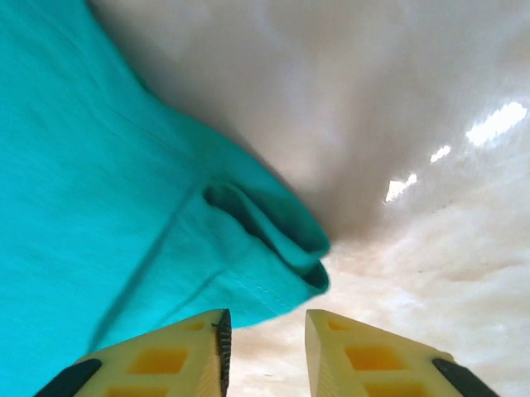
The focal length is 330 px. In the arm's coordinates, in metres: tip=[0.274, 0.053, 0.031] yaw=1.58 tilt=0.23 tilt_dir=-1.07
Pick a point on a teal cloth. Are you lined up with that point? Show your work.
Teal cloth: at (142, 223)
Spot straight below the gripper: (278, 277)
Gap right in the picture ≈ -0.049 m
Gap up in the picture ≈ 0.013 m
Picture right, in the arm's axes = (cos(yaw), sin(yaw)) = (cos(1.58), sin(1.58)) = (-0.009, 1.000)
Picture up, in the arm's axes = (-sin(yaw), cos(yaw)) = (-1.000, -0.009)
Move = gap right × picture right + gap up × picture up = -0.049 × (-0.009, 1.000) + 0.013 × (-1.000, -0.009) = (-0.013, -0.049) m
New position = tip + move = (0.274, 0.053) + (-0.013, -0.049) = (0.261, 0.004) m
Length of the move = √((-0.013)² + (-0.049)²) = 0.051 m
Lined up (within 0.02 m)? 0.051 ≥ 0.02, so no
